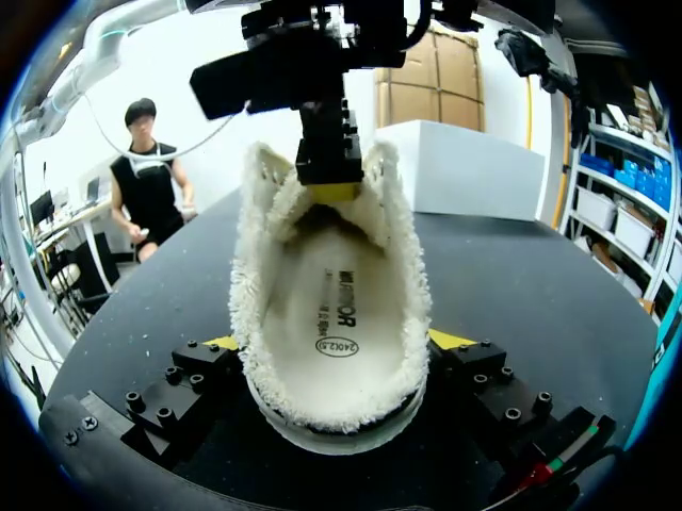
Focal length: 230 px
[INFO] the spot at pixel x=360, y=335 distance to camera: 3.7 inches.
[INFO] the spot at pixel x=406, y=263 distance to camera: 3.5 inches.
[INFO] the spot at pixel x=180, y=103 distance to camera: 44.3 inches.
